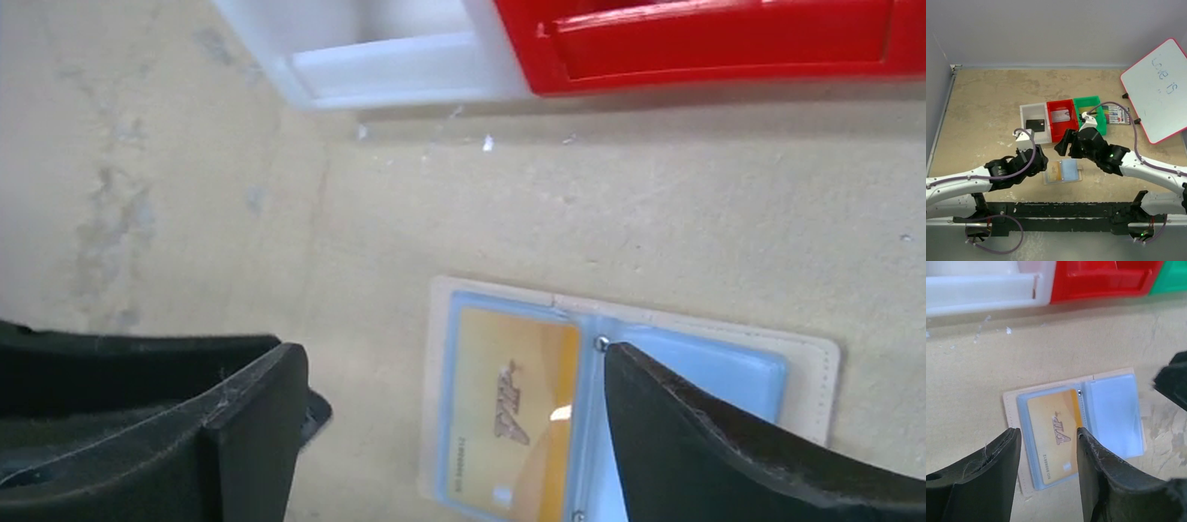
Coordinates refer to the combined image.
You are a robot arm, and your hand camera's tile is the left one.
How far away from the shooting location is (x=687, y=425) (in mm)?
96

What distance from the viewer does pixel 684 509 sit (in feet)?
0.32

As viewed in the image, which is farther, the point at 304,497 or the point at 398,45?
the point at 304,497

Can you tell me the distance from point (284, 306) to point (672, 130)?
0.710ft

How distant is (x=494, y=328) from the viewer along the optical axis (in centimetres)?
27.5

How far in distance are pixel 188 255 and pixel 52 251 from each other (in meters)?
0.17

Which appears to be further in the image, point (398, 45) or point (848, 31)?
point (398, 45)

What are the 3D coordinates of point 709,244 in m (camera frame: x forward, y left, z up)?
(0.227, -0.086, 0.005)

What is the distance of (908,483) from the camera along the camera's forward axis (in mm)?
71

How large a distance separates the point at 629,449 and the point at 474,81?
152 mm

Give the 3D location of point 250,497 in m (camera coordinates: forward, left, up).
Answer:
(0.107, 0.036, -0.040)

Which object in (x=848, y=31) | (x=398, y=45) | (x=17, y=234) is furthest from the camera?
(x=17, y=234)

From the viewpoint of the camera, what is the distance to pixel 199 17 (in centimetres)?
37.9

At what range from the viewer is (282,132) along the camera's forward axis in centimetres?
34.4

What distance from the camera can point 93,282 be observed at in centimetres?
45.6

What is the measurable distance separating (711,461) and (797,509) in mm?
23

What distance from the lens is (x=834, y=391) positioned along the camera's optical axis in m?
0.21

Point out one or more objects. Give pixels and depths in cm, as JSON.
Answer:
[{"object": "card", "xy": [511, 415], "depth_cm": 27.1}]
